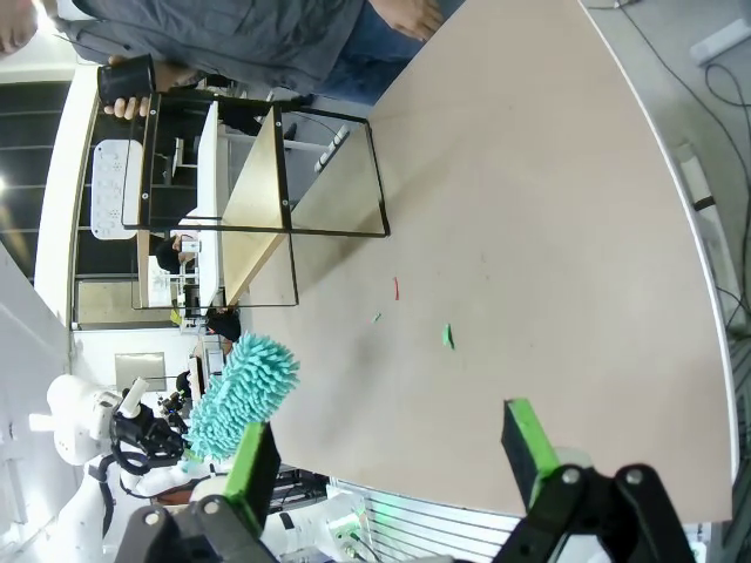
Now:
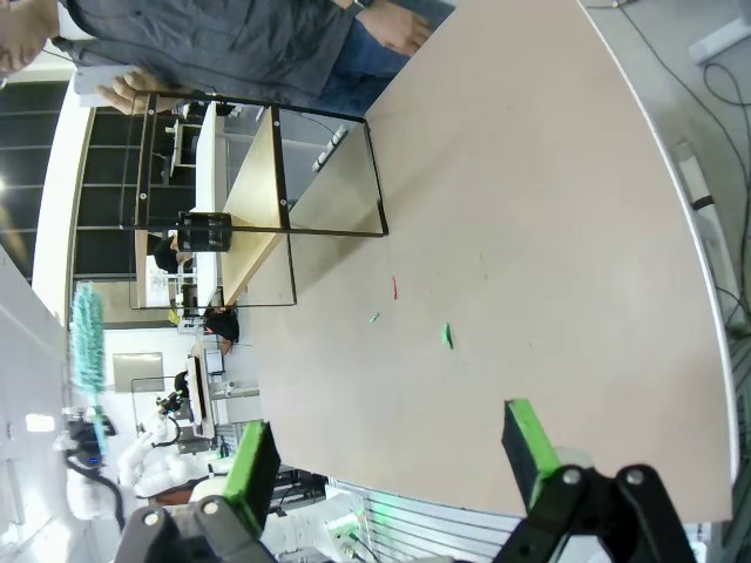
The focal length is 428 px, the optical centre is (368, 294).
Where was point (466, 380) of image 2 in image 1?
[467, 380]
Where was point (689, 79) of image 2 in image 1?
[690, 79]
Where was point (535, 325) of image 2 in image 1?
[536, 325]
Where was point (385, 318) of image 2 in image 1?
[386, 318]
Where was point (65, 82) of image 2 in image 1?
[67, 82]
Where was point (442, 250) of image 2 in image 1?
[444, 250]
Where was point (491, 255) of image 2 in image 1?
[492, 255]
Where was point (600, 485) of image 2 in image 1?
on the gripper
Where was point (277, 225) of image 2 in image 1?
[279, 225]
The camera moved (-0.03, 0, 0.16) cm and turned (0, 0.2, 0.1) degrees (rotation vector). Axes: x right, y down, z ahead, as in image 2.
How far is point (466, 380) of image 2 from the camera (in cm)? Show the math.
In image 1: (467, 380)
Lens distortion: small
With the camera's turn undone = (467, 380) rotated by (0, -0.2, -0.1) degrees = (466, 380)
Parallax in x = 466 - 466 = 0 px, too small to triangulate
Depth ≈ 47.3 cm
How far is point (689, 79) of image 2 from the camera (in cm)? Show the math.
In image 1: (690, 79)
Lens distortion: too large to triangulate
Depth ≈ 84.5 cm
